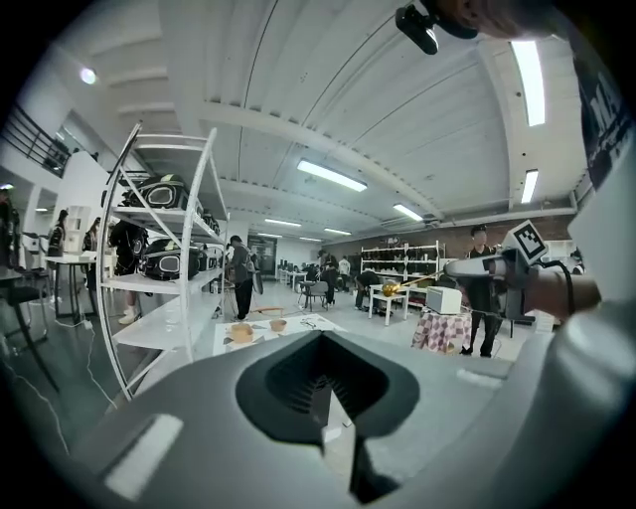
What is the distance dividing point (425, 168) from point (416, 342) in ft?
8.845

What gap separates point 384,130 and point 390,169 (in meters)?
0.894

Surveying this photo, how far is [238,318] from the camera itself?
2.504 meters

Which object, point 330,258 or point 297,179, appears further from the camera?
point 330,258

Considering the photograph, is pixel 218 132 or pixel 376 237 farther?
pixel 376 237

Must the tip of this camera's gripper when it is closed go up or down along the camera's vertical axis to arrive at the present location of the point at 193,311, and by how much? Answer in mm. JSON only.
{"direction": "down", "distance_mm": 530}

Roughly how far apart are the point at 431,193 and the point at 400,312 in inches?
119.35

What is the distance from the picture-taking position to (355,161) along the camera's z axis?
193.7cm

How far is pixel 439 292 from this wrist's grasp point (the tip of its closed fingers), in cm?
189.0

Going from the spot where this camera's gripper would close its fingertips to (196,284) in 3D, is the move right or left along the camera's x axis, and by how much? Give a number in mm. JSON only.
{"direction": "left", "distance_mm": 796}

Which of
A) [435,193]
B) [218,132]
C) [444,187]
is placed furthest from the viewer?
[435,193]

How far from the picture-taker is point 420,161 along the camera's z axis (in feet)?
6.169

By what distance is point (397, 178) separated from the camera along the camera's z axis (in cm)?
244.3

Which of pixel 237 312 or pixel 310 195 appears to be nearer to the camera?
pixel 237 312

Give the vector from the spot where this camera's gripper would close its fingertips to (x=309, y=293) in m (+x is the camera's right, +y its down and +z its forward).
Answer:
(-0.229, 0.921, 3.508)

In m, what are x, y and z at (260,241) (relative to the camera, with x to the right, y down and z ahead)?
(-2.188, -0.506, 5.463)

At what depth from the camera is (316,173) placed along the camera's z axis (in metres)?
2.040

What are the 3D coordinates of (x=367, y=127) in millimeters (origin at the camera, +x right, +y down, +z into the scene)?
(600, -1566, 1476)

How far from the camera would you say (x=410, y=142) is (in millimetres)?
1562

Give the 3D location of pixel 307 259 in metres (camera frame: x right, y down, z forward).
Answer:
(-0.416, 0.213, 5.658)

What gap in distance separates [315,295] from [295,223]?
2.540m

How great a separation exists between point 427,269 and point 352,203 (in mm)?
2803

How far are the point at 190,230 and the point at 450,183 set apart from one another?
3833 millimetres

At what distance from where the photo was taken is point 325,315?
3.307 m

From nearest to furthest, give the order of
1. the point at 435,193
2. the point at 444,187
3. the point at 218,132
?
the point at 218,132 → the point at 444,187 → the point at 435,193

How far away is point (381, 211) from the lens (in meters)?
4.206

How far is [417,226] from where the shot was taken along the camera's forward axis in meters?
4.122
